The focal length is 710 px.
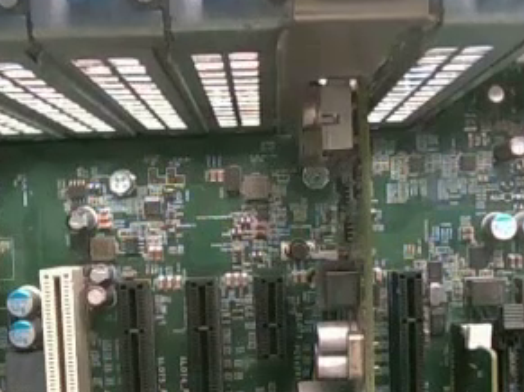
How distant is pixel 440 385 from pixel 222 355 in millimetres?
68

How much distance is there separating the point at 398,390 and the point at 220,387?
55 millimetres

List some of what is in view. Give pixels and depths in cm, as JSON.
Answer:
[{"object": "green motherboard", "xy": [200, 225], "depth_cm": 21.7}]

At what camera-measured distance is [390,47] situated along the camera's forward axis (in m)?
0.123

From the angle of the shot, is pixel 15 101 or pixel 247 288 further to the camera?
pixel 247 288

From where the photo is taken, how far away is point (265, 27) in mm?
111

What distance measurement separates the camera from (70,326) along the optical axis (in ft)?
0.667

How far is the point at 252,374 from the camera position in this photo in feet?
0.703

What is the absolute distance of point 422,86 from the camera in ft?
0.517

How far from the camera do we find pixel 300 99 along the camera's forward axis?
15.9 centimetres

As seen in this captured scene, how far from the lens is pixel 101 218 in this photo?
21.7cm

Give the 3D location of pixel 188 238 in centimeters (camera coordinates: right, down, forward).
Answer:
(-2.2, 1.3, 21.7)

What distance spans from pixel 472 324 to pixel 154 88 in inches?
4.93

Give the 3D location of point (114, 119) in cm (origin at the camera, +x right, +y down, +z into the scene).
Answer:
(-3.8, -1.9, 18.6)

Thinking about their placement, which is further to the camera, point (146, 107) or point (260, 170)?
point (260, 170)

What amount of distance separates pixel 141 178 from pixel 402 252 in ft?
0.271

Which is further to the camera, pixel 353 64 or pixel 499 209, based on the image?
pixel 499 209

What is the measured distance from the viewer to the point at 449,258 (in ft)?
0.708
